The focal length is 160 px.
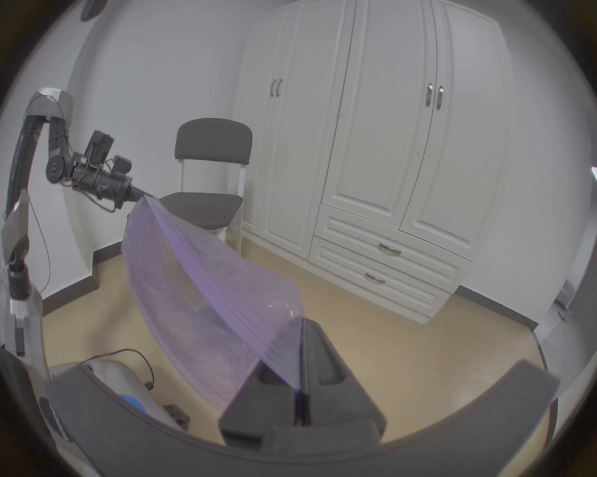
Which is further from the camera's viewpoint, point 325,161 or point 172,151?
point 172,151

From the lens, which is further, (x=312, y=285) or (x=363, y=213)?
(x=312, y=285)

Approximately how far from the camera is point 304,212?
2.937ft

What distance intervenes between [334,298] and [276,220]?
23.06 inches

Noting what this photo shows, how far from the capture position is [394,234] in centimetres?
66.8

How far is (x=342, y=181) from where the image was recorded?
0.728 meters

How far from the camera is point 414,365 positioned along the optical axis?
500 millimetres

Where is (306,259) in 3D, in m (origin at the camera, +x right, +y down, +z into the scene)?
(0.048, 0.126, 0.999)

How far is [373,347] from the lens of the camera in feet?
1.941

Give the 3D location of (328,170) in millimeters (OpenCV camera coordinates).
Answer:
(148, -333, 743)

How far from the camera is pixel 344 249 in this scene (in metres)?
0.835

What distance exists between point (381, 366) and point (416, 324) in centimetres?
38.6

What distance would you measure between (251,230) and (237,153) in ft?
2.026

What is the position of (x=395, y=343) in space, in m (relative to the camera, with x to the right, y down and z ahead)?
(0.458, 0.497, 0.609)

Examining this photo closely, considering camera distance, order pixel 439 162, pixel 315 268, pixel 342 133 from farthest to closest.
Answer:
1. pixel 315 268
2. pixel 342 133
3. pixel 439 162

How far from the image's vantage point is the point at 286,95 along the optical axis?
2.296 feet

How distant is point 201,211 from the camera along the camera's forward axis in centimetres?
51.2

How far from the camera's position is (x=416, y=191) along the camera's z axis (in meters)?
0.569

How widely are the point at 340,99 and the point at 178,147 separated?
2.615ft

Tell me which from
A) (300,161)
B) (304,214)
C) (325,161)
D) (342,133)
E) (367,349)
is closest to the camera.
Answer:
(367,349)

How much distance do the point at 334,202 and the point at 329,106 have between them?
1.560 ft

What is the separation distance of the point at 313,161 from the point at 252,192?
48.7 cm

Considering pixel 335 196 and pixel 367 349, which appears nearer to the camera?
pixel 367 349
